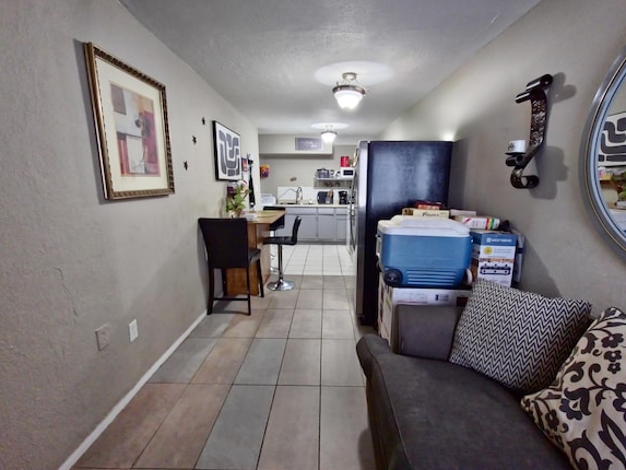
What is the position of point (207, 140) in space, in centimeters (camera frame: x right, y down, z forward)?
(-105, -94, 278)

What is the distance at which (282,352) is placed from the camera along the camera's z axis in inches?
83.1

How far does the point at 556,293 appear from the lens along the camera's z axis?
1362mm

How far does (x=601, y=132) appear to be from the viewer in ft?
3.65

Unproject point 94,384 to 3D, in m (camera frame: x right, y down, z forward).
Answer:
(-1.10, 0.75, 1.38)

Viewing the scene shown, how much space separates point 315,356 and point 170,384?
0.98 metres

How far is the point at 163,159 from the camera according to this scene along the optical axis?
1985 millimetres

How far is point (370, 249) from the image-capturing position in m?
2.47

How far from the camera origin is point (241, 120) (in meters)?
4.02

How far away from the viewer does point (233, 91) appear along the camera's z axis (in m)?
3.00

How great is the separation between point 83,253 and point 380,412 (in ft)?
4.98

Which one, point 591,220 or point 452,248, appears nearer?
point 591,220

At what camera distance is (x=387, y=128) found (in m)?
4.95

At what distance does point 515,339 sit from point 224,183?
9.99 feet

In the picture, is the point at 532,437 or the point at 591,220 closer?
the point at 532,437

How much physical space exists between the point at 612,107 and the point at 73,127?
7.35ft

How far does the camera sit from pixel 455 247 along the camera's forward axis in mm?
1605

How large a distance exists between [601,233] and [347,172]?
16.1 ft

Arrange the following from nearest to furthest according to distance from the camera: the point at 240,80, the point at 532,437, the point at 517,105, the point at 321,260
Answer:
1. the point at 532,437
2. the point at 517,105
3. the point at 240,80
4. the point at 321,260

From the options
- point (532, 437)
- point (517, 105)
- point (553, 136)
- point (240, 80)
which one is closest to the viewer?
point (532, 437)

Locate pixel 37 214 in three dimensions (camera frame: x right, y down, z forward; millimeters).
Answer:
(-1092, -79, 1097)

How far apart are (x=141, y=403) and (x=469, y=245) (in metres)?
2.13

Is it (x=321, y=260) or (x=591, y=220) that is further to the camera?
(x=321, y=260)
